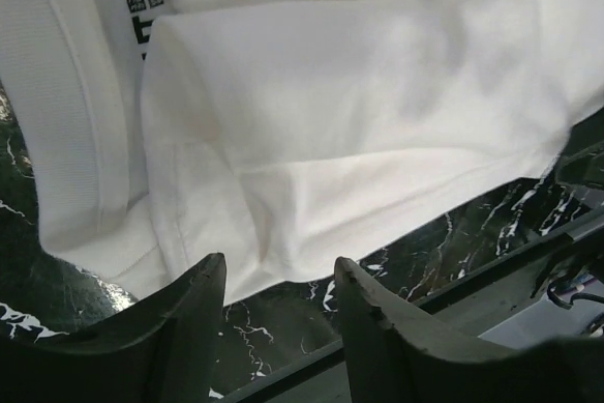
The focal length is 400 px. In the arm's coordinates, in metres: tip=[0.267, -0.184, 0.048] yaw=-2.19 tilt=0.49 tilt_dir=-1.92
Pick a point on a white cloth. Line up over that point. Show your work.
White cloth: pixel (358, 115)
Where the gripper would land: (244, 210)
Gap right in the picture: about 0.036 m
Gap up in the picture: about 0.046 m
Picture right, in the arm's axes = (cos(yaw), sin(yaw)) = (cos(-2.19), sin(-2.19)) = (-0.580, -0.814)
Picture up, in the arm's axes = (-sin(yaw), cos(yaw)) = (0.814, -0.580)
Move = gap right * picture right + gap up * picture up = 0.036 * (-0.580, -0.814) + 0.046 * (0.814, -0.580) = (0.017, -0.056) m
New position = tip + move = (0.267, -0.184) + (0.017, -0.056) = (0.284, -0.240) m
Distance to move = sqrt(0.017^2 + (-0.056)^2) = 0.059 m
Lined up before the move (within 0.02 m)? 0.059 >= 0.02, so no
